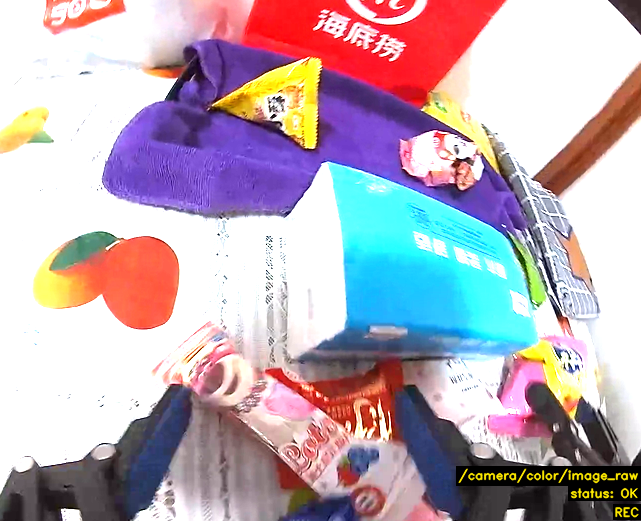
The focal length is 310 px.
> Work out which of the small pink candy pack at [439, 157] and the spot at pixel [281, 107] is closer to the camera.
the spot at pixel [281, 107]
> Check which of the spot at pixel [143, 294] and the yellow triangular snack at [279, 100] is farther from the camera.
the yellow triangular snack at [279, 100]
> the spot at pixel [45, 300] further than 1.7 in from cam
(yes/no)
yes
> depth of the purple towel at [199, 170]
approximately 5.6 in
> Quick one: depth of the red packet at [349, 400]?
approximately 4.9 in
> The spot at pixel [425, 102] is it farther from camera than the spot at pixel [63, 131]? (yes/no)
yes
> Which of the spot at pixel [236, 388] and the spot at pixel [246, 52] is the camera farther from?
the spot at pixel [246, 52]
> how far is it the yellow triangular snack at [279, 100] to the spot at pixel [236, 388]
approximately 7.6 in
